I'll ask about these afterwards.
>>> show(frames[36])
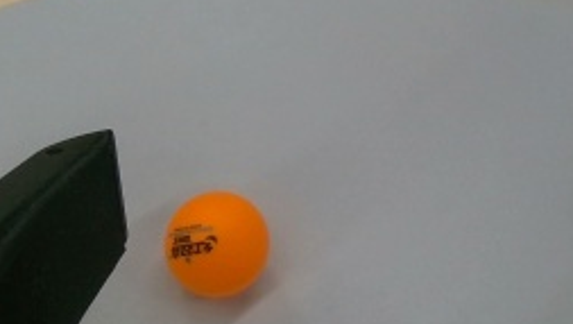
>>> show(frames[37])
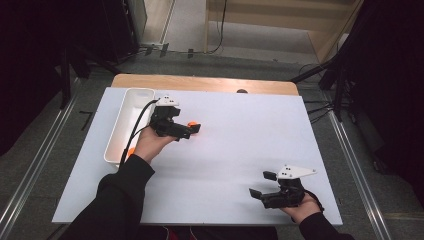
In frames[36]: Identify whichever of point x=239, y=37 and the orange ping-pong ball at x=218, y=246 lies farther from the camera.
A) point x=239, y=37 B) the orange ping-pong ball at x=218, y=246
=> A
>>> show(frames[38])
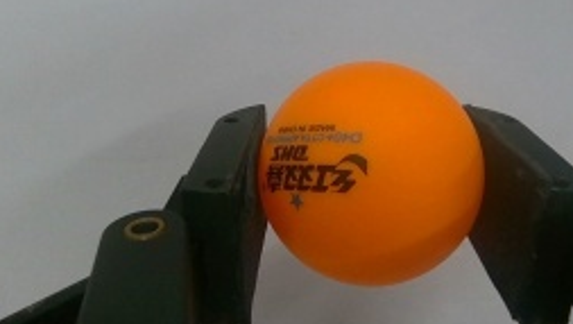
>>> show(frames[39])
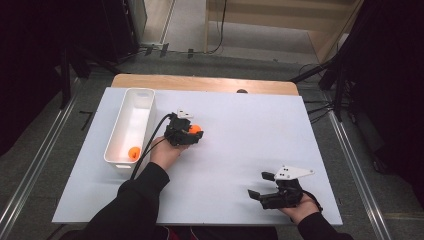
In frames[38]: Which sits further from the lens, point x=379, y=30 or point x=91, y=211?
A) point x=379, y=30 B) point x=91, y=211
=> A
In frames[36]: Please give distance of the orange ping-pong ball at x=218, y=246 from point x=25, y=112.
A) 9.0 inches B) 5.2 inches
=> B
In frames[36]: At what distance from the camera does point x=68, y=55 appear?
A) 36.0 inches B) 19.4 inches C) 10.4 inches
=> C
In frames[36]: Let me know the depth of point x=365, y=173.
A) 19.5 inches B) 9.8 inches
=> B
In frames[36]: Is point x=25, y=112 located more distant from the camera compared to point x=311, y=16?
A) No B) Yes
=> A
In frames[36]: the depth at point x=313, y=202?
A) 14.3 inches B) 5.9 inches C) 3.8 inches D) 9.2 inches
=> D
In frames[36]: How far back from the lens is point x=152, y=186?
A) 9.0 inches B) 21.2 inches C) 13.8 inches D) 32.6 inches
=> A
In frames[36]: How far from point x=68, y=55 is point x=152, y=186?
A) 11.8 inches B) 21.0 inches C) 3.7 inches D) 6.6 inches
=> C
